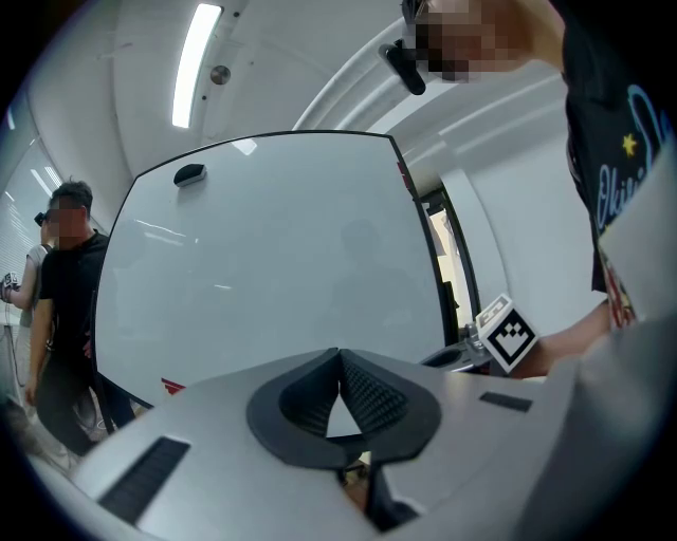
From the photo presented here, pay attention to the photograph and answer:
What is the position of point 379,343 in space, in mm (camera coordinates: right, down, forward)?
(86, 155, 310)

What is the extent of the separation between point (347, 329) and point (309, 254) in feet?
0.593

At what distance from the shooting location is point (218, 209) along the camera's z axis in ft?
1.179

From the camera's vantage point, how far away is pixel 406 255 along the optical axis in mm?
365

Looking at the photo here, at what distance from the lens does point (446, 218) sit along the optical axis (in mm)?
839

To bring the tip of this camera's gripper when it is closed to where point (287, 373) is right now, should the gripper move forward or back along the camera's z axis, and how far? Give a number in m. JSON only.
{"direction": "back", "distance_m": 0.045}

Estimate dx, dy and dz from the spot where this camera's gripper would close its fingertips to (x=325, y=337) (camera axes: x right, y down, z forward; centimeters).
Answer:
(-3.4, 8.4, 19.8)

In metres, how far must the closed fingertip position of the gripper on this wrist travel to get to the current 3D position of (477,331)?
0.213

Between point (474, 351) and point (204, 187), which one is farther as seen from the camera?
point (204, 187)

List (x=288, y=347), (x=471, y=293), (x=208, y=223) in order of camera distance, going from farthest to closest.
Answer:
(x=471, y=293), (x=208, y=223), (x=288, y=347)

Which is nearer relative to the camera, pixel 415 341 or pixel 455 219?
pixel 415 341

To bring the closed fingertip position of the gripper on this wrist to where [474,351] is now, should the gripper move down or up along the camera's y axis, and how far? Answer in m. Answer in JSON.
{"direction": "down", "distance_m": 0.062}

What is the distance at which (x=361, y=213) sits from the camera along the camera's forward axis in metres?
0.385

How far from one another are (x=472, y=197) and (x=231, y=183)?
2.812ft

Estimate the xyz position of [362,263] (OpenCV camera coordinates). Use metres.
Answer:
(0.054, -0.014, 0.352)

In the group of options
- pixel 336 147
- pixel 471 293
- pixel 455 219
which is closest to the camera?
pixel 336 147

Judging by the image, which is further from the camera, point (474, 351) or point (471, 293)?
point (471, 293)

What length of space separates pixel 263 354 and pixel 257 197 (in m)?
0.385

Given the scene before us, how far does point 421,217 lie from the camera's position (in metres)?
0.400

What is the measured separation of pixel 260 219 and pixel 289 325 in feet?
0.861

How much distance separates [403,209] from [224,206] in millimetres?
486

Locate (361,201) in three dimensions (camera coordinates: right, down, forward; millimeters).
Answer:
(60, -180, 396)

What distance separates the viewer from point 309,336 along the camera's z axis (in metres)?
0.306

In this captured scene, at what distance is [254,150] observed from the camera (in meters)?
0.425

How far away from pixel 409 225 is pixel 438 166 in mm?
513

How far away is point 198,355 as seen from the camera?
26.7cm

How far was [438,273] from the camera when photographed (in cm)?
35.9
